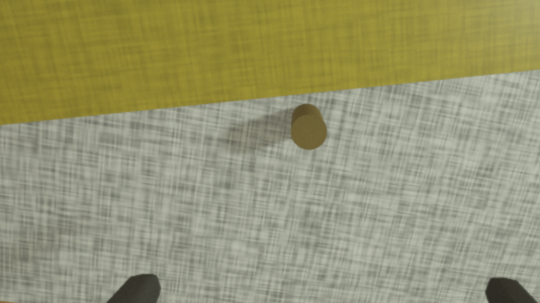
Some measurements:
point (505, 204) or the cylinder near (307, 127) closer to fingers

cylinder near (307, 127)

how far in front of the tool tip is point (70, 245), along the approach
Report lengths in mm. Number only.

166

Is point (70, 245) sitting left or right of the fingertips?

left

